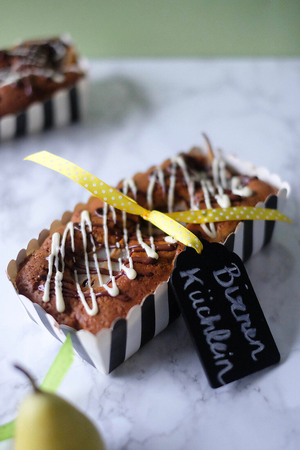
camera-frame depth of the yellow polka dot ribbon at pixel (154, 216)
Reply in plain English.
From the lens, the yellow polka dot ribbon at pixel (154, 216) is about 44.3 cm away.
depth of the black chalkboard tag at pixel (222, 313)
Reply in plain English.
From the lens, the black chalkboard tag at pixel (222, 313) is about 40.9 cm away.
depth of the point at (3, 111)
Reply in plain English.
From the lens, the point at (3, 111) is about 60.1 cm away.
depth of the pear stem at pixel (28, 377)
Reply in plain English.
From the lens, the pear stem at pixel (28, 377) is about 35.2 cm away.
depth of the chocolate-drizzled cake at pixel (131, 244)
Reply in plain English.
From the lens, the chocolate-drizzled cake at pixel (131, 244) is about 45.0 cm away.
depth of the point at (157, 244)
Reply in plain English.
From the lens, the point at (157, 244) is about 44.5 cm away.
